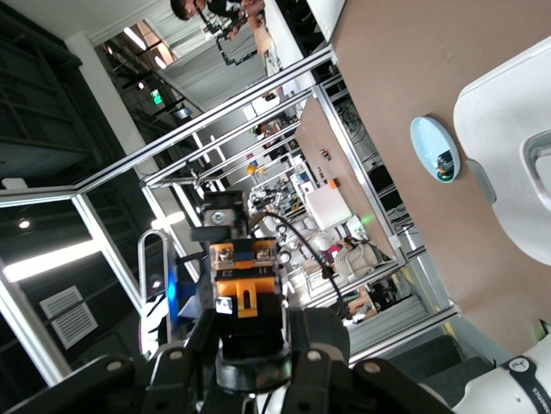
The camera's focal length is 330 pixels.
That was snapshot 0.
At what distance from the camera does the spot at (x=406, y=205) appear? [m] 1.32
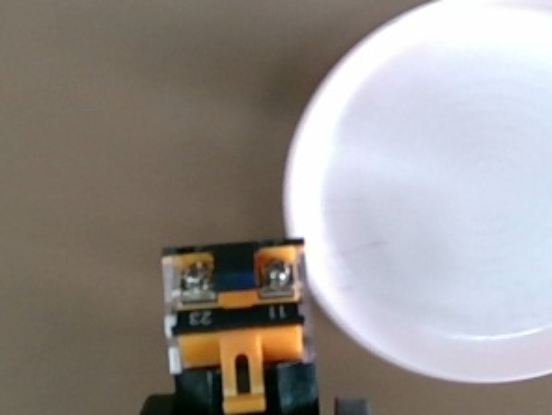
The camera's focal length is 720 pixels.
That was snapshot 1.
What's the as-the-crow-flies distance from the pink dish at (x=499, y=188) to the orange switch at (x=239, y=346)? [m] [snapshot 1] 0.22
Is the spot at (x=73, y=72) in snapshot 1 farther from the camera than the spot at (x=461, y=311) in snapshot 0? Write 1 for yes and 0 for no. 0
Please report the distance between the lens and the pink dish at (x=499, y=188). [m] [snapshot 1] 0.33
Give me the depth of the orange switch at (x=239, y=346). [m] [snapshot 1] 0.14
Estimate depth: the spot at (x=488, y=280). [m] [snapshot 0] 0.94
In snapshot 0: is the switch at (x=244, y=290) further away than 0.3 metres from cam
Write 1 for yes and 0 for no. 0
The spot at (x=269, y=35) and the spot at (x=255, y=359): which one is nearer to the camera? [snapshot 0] spot at (x=255, y=359)
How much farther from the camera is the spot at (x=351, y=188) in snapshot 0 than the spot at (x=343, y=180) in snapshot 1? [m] 1.99
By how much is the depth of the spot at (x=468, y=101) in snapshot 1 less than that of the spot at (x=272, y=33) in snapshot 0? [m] 2.00
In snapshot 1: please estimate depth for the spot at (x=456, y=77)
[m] 0.31
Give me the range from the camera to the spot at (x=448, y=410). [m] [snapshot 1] 0.38
